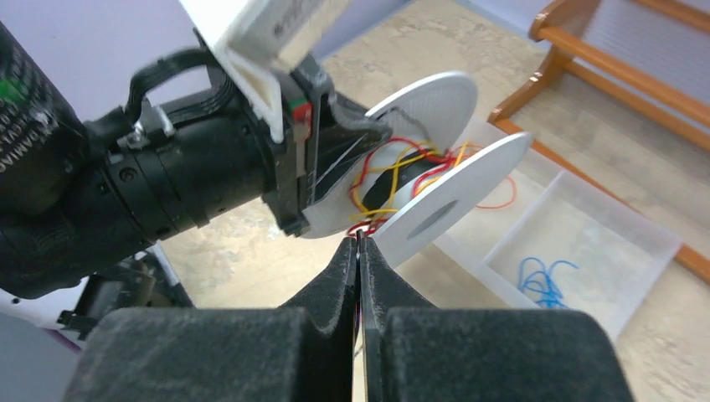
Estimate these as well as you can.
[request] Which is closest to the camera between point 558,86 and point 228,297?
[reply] Point 228,297.
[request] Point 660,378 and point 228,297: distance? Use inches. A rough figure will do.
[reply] 21 in.
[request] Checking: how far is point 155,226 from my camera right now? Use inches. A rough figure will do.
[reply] 6 in.
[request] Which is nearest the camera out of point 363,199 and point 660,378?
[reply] Point 363,199.
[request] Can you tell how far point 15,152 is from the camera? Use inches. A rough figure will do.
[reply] 4 in.
